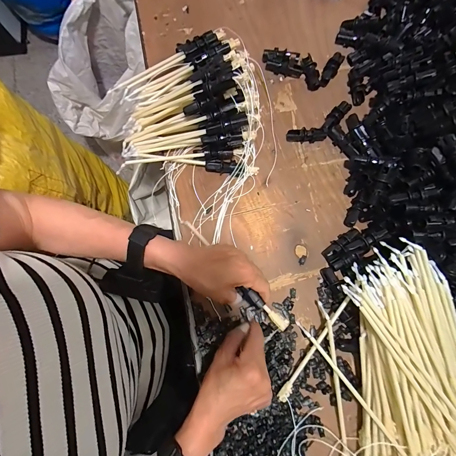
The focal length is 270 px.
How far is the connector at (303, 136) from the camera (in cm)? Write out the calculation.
Edge pixels: (285, 135), (326, 135)
Physical size ≈ 7.2 cm
Size in pixels = 326 - 285 = 41 px
Distance = focal length * physical size / size in pixels = 270 * 7.2 / 41 = 47.4 cm
